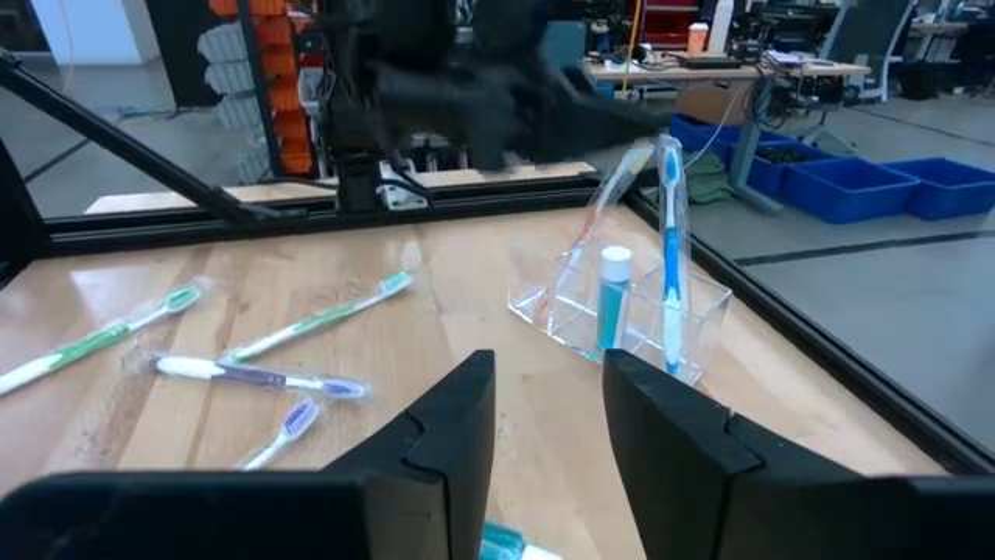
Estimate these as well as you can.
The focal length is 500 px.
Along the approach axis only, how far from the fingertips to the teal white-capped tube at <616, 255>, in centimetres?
27.3cm

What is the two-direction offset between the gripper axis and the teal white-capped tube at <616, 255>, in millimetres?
79mm to the right / 61mm down

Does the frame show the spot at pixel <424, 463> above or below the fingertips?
below

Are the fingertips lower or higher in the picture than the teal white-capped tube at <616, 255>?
lower

